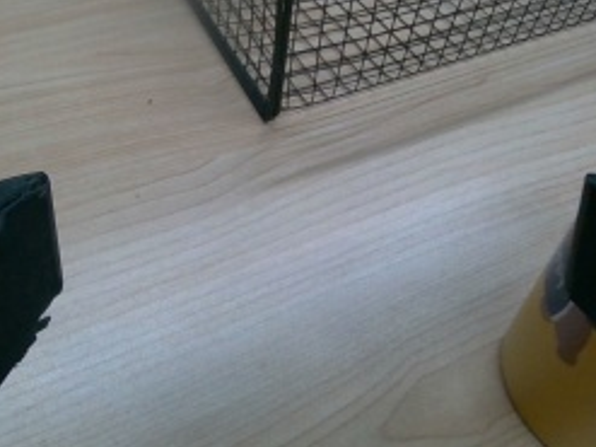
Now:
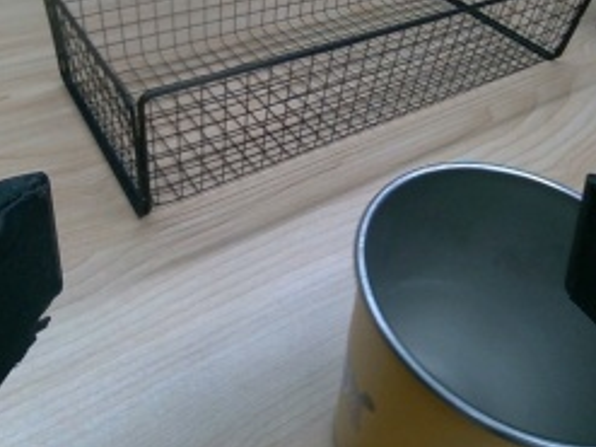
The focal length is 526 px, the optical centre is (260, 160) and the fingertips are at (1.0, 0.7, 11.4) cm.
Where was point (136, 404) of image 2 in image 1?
[275, 315]
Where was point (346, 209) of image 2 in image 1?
[496, 128]
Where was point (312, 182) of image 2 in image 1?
[454, 98]
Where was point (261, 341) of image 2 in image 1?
[410, 262]
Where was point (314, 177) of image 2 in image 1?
[456, 93]
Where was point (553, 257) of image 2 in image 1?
out of view
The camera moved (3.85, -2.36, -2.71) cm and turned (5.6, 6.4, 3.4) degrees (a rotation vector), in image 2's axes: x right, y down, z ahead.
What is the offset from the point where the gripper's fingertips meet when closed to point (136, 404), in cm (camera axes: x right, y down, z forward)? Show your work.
In image 1: (275, 315)
Lens distortion: small
Corrected for the turn = (275, 315) rotated by (-5.6, -6.4, -3.4) degrees = (227, 374)
Shift in x = 227 − 136 = 91 px
Pixels from centre = 227 − 260 = -33 px
Depth = (focal length × move right − pixels from centre × move ahead) / shift = (526 × 3.85 − (-33) × (-2.71)) / 91 = (2025.1 − 89.43) / 91 = 1935.67 / 91 = 21.3 cm
Right of the camera = (x − centre x) × depth / focal length = (136 − 260) × 21.3 / 526 = -5.0 cm
Down from the camera = (y − centre y) × depth / focal length = (404 − 160) × 21.3 / 526 = 9.9 cm
From the fingertips = (right, down, depth) − fingertips = (-5.0, 9.9, 21.3) − (1.0, 0.7, 11.4) = (-6.0, 9.2, 9.9) cm
Would closing now pinch that exact spot? no
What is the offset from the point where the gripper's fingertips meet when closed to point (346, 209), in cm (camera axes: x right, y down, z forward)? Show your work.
In image 1: (496, 128)
Lens distortion: small
Corrected for the turn = (496, 128) rotated by (-5.6, -6.4, -3.4) degrees = (427, 168)
Shift in x = 427 − 346 = 81 px
Pixels from centre = 427 − 260 = 167 px
Depth = (focal length × move right − pixels from centre × move ahead) / shift = (526 × 3.85 − 167 × (-2.71)) / 81 = (2025.1 − (-452.57)) / 81 = 2477.67 / 81 = 30.6 cm
Right of the camera = (x − centre x) × depth / focal length = (346 − 260) × 30.6 / 526 = 5.0 cm
Down from the camera = (y − centre y) × depth / focal length = (209 − 160) × 30.6 / 526 = 2.9 cm
From the fingertips = (right, down, depth) − fingertips = (5.0, 2.9, 30.6) − (1.0, 0.7, 11.4) = (4.0, 2.2, 19.2) cm
Would closing now pinch that exact spot? no
